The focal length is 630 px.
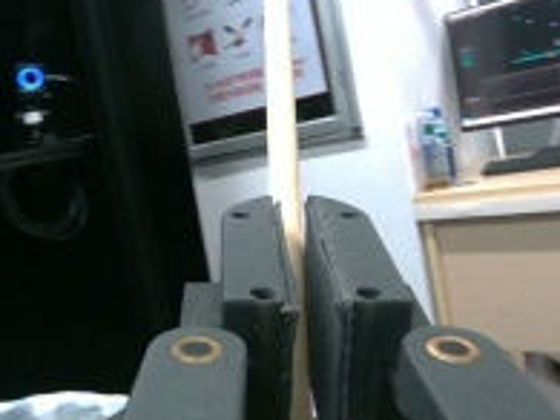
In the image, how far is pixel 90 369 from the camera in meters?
1.766

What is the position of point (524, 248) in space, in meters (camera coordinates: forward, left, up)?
(1.499, -0.566, -0.091)

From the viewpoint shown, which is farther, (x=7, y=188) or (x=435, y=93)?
(x=435, y=93)

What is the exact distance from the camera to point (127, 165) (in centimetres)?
171.9

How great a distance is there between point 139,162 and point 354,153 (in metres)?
0.598

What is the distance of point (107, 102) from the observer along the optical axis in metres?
1.682

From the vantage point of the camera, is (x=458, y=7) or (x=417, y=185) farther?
(x=458, y=7)

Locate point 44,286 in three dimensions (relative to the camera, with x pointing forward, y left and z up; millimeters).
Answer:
(1667, 647, -209)

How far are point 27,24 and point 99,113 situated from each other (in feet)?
0.974

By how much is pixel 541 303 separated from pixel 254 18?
103.6 centimetres

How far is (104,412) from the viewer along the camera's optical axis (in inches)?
11.05

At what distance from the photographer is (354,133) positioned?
5.408ft

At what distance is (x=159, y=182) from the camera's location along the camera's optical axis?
174.2 cm

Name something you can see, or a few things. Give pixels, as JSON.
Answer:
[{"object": "stick", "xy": [280, 38]}]

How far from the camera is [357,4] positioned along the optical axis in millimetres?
1568

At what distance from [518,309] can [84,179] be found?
1.195m

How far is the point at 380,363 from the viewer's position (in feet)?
0.260

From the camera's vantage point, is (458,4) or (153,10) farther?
(458,4)
